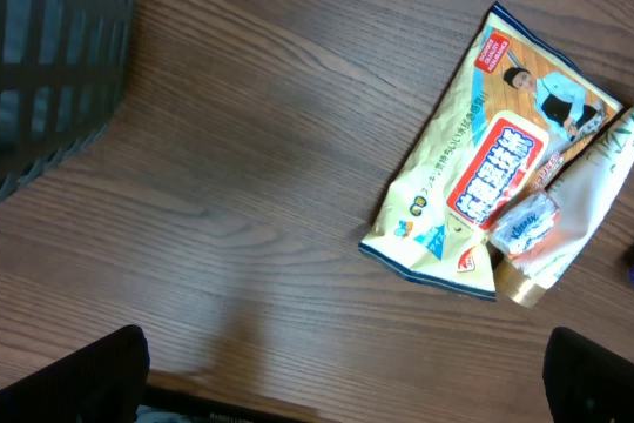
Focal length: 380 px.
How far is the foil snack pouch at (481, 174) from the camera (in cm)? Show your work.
True size ≈ 23.3 cm
Edges: (415, 281), (558, 53)
Apparent size = √((558 − 415)² + (281 − 53)²) = 269 px
Depth = focal length × true size / apparent size = 380 × 23.3 / 269 = 32.9 cm
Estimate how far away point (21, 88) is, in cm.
16.4
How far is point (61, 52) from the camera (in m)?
0.188
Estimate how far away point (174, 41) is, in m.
0.291
